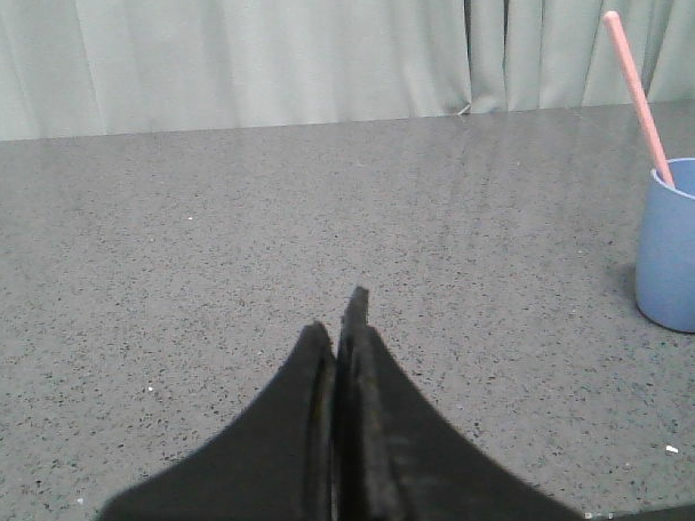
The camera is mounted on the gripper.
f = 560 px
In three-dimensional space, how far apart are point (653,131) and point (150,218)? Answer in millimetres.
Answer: 447 millimetres or so.
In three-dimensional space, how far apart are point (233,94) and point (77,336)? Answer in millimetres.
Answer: 469 millimetres or so.
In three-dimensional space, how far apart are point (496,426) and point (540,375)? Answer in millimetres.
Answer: 56 millimetres or so.
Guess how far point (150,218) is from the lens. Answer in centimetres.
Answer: 56.6 centimetres from the camera.
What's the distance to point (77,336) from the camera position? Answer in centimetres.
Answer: Roughly 41.0 centimetres from the viewpoint.
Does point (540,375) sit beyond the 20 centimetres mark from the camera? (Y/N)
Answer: Y
